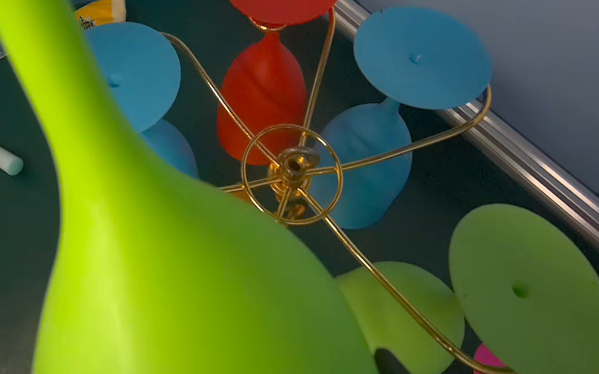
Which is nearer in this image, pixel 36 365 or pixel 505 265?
pixel 36 365

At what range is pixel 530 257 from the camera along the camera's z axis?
218 millimetres

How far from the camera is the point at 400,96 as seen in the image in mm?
226

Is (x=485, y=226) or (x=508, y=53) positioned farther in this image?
(x=508, y=53)

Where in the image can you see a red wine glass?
(264, 96)

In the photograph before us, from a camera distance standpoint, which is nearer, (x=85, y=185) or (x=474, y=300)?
(x=85, y=185)

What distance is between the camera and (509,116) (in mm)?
598

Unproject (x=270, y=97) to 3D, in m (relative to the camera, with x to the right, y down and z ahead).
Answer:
(-0.027, -0.070, 0.312)

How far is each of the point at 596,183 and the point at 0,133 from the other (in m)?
0.823

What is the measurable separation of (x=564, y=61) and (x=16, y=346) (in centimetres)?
71.9

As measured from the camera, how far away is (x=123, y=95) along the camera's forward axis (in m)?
0.191

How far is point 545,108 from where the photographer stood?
0.561 metres

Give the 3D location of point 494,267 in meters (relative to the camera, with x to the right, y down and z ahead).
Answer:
(0.086, 0.034, 0.210)

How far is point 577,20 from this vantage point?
0.480m

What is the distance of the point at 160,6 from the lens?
644mm

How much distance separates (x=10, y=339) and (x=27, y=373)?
0.048m

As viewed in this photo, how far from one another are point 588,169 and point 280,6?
0.503m

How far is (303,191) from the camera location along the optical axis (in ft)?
0.730
